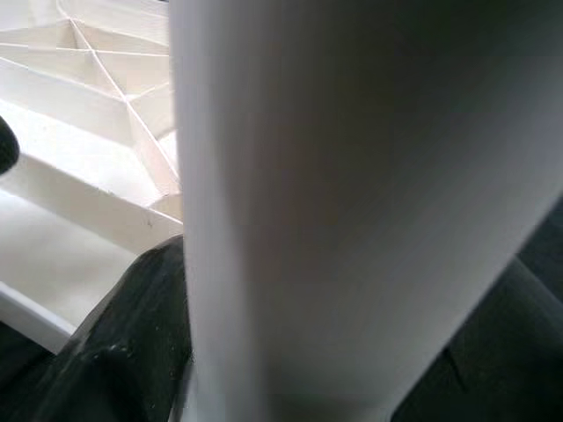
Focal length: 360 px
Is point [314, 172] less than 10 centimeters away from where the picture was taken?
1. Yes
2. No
1
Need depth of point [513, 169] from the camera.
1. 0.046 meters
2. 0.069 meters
2
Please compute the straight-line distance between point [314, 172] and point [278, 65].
0.020 meters
